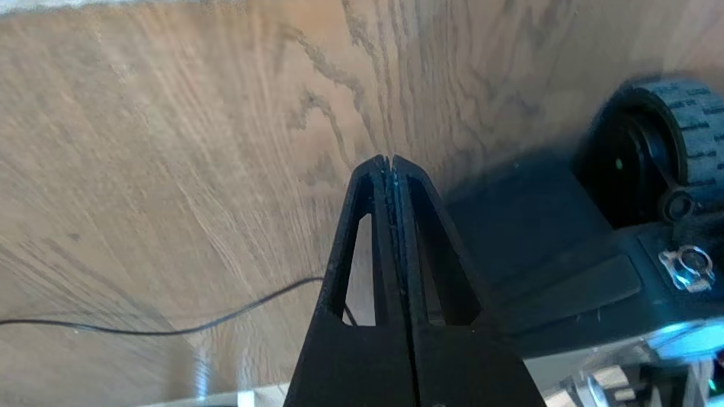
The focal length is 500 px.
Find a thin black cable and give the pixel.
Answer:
[87,327]

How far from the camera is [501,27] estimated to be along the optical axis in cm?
41.7

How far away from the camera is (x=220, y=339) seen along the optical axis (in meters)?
0.89

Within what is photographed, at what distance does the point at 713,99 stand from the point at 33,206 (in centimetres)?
66.8

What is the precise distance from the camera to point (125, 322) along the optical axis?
778 mm

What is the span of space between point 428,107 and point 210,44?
212 millimetres

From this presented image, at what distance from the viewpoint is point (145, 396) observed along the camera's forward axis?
1109 mm

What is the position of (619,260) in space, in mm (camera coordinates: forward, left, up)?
(362, -186, -41)

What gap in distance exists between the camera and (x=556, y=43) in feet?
1.45

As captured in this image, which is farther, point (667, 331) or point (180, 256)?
point (180, 256)

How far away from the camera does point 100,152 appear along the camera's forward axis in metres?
0.46

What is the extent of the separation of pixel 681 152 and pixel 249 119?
1.242 feet

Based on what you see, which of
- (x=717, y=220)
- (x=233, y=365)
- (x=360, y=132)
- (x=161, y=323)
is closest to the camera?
(x=717, y=220)

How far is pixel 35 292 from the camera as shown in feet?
2.18

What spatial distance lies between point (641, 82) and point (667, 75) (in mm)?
25

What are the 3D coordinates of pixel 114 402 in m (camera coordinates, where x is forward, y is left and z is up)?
(1.117, 0.576, -0.463)

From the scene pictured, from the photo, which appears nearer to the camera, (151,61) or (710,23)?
(151,61)

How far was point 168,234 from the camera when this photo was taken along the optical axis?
59.3 centimetres
